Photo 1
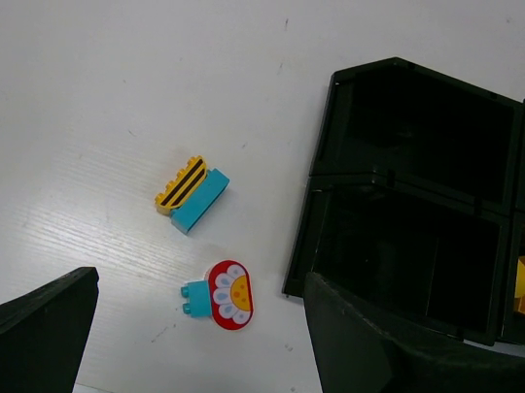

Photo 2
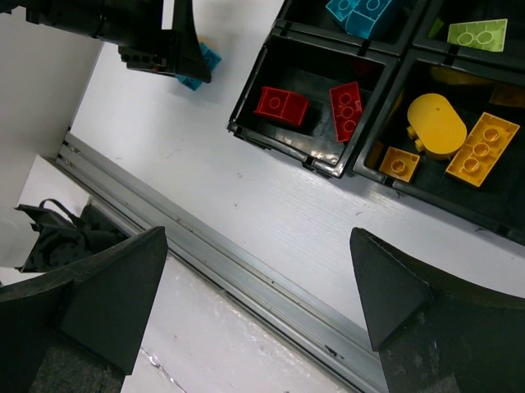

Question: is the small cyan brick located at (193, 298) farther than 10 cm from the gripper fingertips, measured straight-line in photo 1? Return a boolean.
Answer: True

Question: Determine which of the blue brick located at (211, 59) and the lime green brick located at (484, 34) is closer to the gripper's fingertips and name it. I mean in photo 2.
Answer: lime green brick

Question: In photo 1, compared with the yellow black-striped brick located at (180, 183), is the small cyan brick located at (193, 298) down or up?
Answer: down

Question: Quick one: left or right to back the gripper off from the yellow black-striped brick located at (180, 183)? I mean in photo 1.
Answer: right

